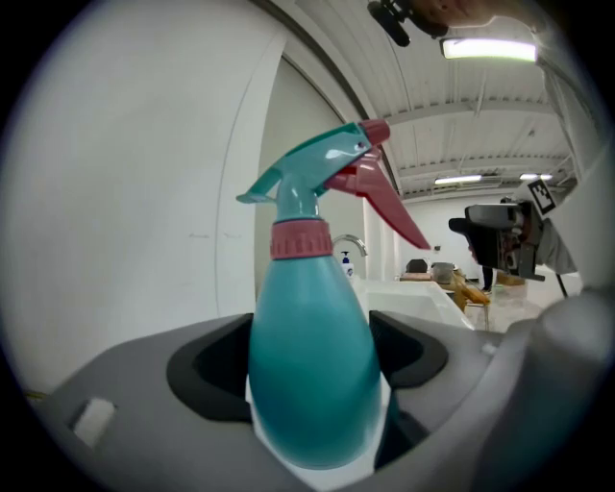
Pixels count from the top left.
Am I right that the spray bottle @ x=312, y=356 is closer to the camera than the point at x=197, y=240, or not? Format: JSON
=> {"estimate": true}
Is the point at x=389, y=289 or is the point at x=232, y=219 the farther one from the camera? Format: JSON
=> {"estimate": "point at x=389, y=289"}
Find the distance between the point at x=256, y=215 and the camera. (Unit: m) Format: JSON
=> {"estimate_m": 0.520}
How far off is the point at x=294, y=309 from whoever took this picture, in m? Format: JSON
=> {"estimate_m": 0.063}
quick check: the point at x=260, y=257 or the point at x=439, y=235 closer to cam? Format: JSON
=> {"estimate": "point at x=260, y=257"}
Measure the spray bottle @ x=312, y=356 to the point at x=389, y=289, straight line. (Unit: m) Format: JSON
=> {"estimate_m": 0.786}
